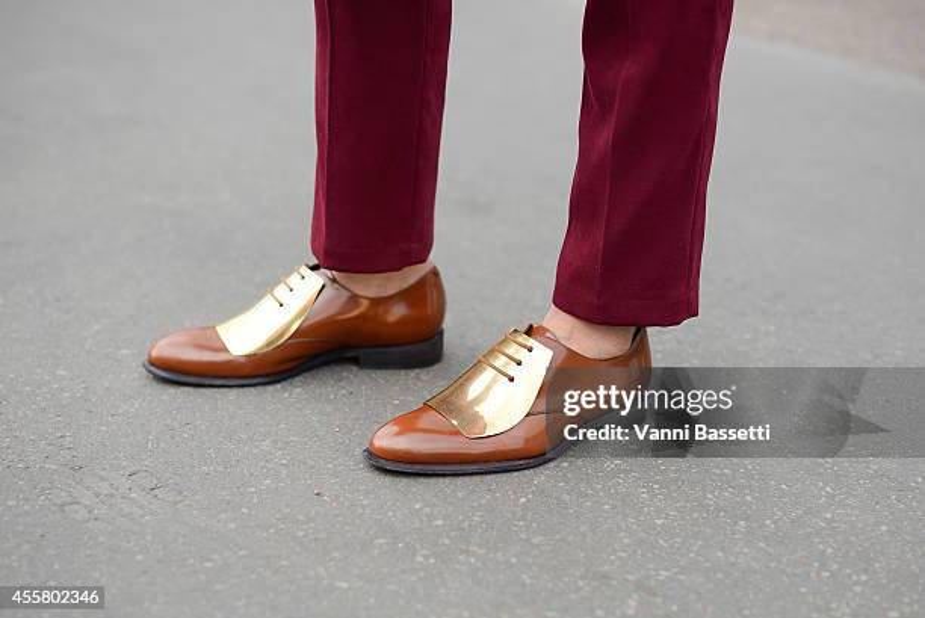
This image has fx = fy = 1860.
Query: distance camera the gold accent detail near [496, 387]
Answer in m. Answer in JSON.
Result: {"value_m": 1.53}
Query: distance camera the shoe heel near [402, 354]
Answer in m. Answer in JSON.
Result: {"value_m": 1.69}
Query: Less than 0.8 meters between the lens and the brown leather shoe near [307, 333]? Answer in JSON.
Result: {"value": false}
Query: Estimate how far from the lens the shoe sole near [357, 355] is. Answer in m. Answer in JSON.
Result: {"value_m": 1.69}
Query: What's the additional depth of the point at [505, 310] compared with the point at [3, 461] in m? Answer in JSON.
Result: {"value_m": 0.39}
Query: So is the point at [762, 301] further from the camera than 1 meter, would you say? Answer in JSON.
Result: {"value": true}
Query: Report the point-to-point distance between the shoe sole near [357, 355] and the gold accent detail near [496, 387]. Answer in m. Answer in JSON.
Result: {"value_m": 0.21}
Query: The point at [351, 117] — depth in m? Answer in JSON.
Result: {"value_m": 1.61}
